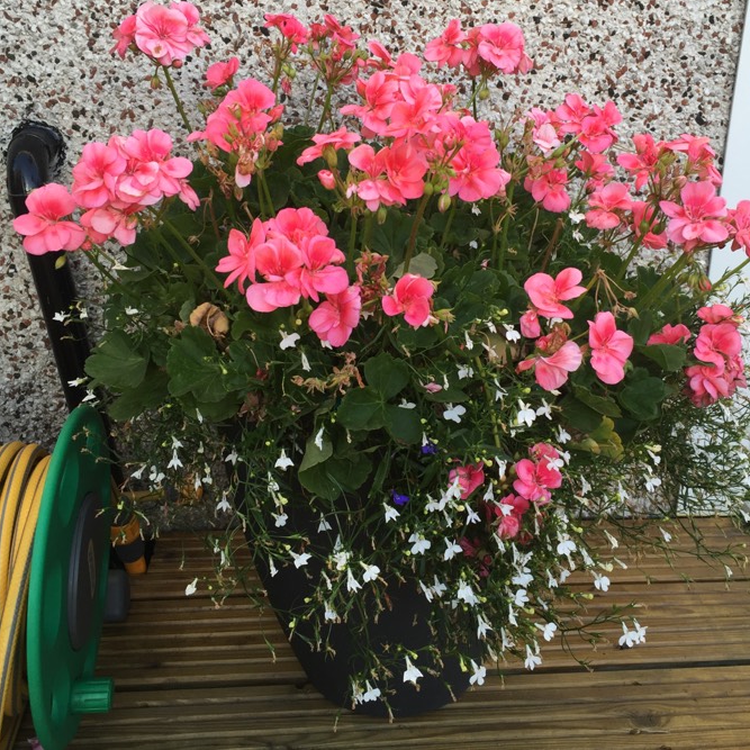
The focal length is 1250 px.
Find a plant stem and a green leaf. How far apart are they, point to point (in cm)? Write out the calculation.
Plant stem: pixel (506, 226), depth ≈ 114.2 cm
Green leaf: pixel (200, 368), depth ≈ 106.9 cm
Gap in the image plane ≈ 29.6 cm
Depth gap = 114.2 − 106.9 = 7.3 cm
Straight-line distance = √(gap in the image plane² + depth gap²) = √(29.6² + 7.3²) = 30.5 cm
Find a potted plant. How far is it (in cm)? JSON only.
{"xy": [421, 340], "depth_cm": 107.4}
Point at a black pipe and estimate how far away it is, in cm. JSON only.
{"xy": [50, 267], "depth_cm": 134.3}
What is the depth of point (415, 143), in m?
1.015
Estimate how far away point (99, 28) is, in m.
1.364
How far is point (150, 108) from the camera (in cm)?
140.3
